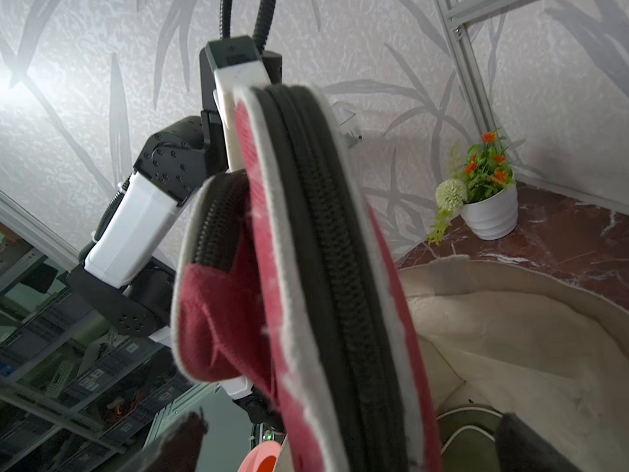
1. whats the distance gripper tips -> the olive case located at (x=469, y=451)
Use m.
About 0.40 meters.
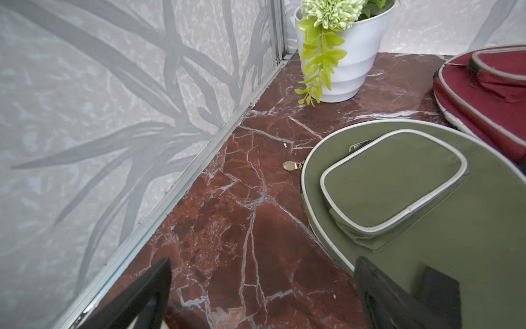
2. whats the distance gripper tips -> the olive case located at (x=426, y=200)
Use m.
About 0.18 meters.
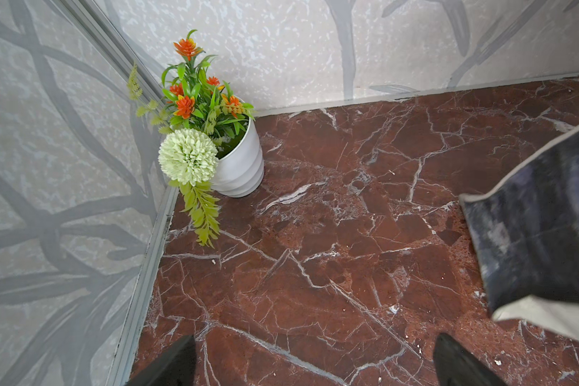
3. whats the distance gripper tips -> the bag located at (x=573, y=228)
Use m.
About 0.25 meters.
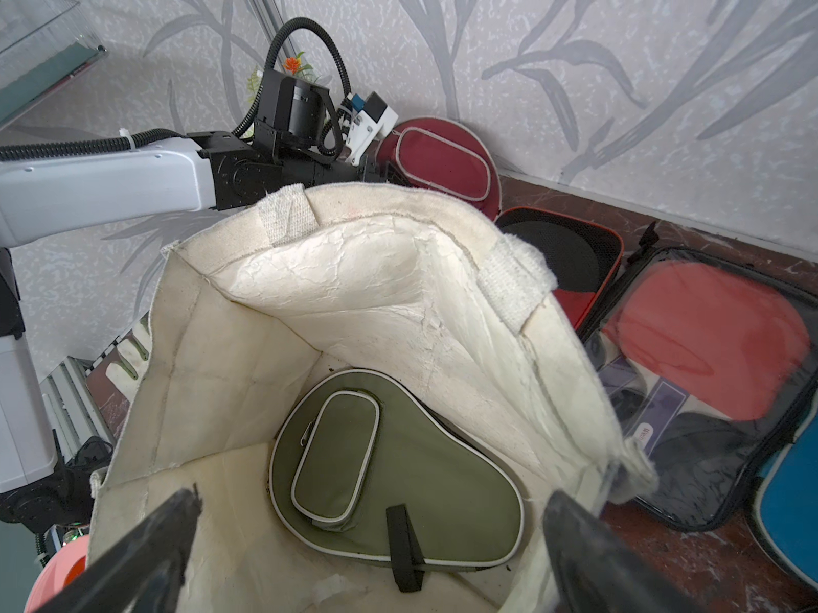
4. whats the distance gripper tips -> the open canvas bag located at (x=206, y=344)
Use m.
About 0.24 meters.
